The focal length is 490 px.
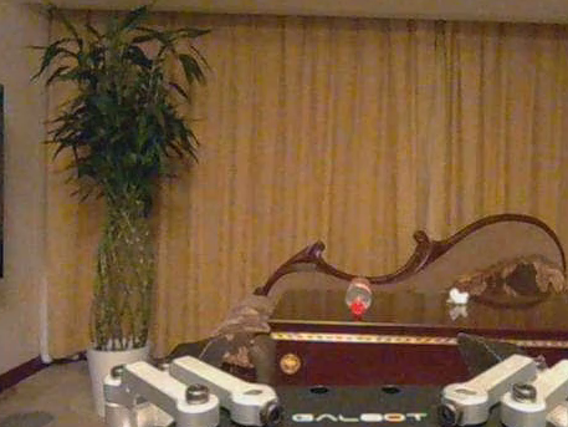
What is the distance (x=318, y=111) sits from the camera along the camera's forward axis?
317.2 cm

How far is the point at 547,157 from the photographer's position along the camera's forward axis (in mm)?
3078

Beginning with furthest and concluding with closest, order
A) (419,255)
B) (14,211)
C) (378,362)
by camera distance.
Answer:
(14,211) → (419,255) → (378,362)

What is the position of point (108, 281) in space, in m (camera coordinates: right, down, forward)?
(-0.914, 0.361, 2.613)

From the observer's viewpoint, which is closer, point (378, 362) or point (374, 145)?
point (378, 362)

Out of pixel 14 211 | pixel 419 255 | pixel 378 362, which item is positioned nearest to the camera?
pixel 378 362

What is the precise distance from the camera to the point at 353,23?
317.4 centimetres

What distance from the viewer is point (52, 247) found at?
10.665 feet

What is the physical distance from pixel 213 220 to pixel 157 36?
1.147 m

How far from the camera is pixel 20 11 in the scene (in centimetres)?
301.4

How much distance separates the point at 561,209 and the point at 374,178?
1.243 meters

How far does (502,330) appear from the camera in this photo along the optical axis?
1.018 metres

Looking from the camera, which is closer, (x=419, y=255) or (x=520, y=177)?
(x=419, y=255)

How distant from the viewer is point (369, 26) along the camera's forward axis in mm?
3166

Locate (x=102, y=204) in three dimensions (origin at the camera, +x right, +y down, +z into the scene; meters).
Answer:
(-1.165, -0.053, 3.237)

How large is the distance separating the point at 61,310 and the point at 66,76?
1550mm

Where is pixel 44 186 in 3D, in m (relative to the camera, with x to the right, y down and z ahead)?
(-1.539, -0.173, 3.254)

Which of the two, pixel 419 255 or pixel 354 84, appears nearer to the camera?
pixel 419 255

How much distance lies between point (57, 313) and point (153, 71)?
5.625 ft

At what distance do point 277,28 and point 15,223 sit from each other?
6.575 feet

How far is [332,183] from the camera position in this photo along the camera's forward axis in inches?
124.53

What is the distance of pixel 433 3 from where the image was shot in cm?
282.4

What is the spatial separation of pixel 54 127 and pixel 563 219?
3.340 m
